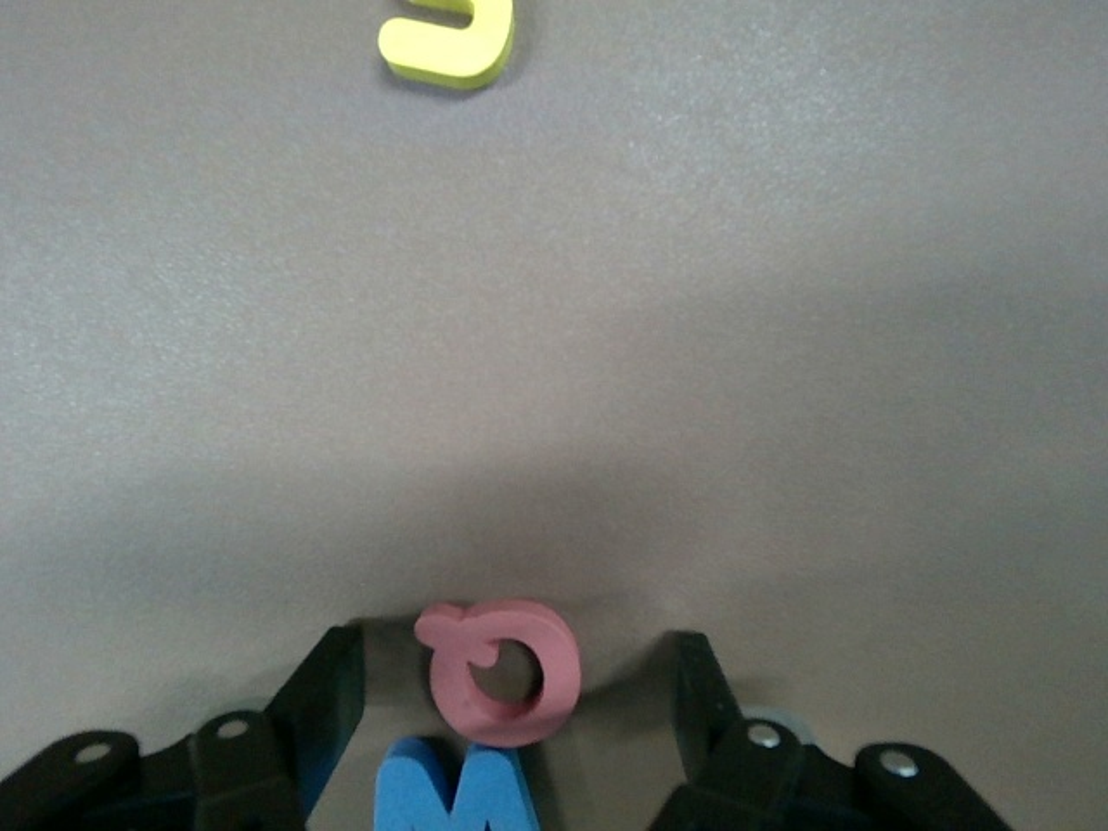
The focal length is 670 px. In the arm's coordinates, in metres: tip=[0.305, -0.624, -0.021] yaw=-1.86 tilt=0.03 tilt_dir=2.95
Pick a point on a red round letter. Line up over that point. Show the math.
Red round letter: pixel (502, 672)
Where the gripper would land: (517, 676)
Error right in the picture ≈ -0.002 m
Error up in the picture ≈ 0.008 m
Picture right, in the arm's axes = (cos(yaw), sin(yaw)) = (cos(-1.86), sin(-1.86)) = (-0.285, -0.958)
Picture up, in the arm's axes = (-sin(yaw), cos(yaw)) = (0.958, -0.285)
Move = error right * picture right + error up * picture up = -0.002 * (-0.285, -0.958) + 0.008 * (0.958, -0.285) = (0.008, 0.000) m
Target = tip + move = (0.305, -0.624) + (0.008, 0.000) = (0.313, -0.624) m
Length of the move = sqrt(0.008^2 + 0.000^2) = 0.008 m
Lined up before moving (within 0.02 m)? 0.008 < 0.02, so yes
